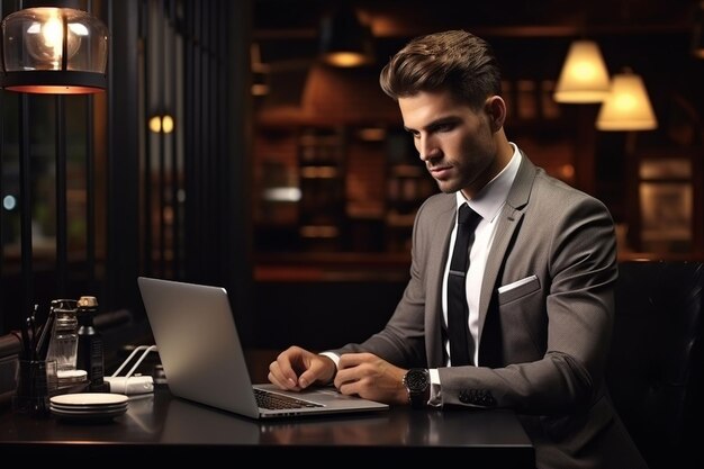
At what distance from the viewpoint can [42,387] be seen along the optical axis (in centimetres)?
209

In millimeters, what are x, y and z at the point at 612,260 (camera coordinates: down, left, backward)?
(54, -546, -2314)

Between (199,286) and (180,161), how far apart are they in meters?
5.37

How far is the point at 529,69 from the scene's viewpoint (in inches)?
468

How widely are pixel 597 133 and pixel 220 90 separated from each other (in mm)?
7277

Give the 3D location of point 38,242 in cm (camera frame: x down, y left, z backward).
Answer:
(8, 335, -1179)

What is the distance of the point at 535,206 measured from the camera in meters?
2.41

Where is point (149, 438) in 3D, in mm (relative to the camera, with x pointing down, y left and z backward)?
(346, 345, -1873)

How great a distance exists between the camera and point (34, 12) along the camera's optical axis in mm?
2279

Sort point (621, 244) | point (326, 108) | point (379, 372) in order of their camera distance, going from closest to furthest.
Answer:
1. point (379, 372)
2. point (621, 244)
3. point (326, 108)

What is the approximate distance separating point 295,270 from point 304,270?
0.13 meters

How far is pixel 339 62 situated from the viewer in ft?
28.2

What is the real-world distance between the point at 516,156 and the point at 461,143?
21 cm

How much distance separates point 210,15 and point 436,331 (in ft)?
10.2

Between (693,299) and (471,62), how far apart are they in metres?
0.74

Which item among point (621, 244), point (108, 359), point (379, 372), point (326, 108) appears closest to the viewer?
point (379, 372)

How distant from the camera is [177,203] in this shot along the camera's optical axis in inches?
180

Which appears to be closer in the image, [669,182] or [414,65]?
[414,65]

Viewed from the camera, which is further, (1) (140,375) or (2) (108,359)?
(2) (108,359)

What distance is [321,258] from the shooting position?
37.9 ft

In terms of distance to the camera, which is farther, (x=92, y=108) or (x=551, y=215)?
(x=92, y=108)

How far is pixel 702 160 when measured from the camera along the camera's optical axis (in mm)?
11523

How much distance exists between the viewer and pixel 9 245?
10734 millimetres
